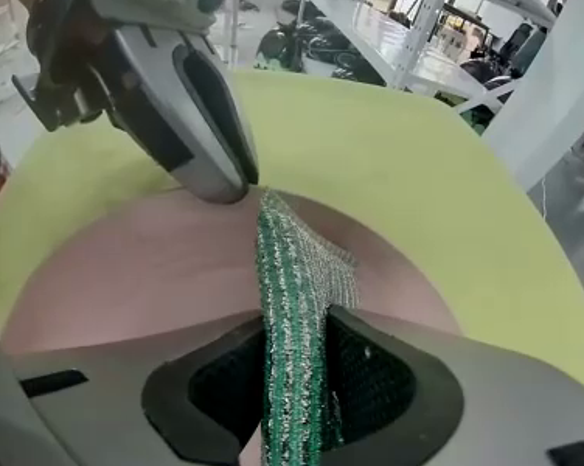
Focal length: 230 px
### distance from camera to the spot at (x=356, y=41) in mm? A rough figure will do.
about 737 millimetres

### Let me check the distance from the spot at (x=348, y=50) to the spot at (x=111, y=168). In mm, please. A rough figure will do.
about 1969 millimetres

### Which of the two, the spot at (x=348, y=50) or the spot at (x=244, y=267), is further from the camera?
the spot at (x=348, y=50)

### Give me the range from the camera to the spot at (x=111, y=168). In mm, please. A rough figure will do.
about 171 millimetres

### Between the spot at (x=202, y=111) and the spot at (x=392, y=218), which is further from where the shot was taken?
the spot at (x=392, y=218)

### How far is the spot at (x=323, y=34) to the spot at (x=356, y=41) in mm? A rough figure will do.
about 1098 millimetres

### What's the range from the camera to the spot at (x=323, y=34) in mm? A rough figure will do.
about 1473 millimetres

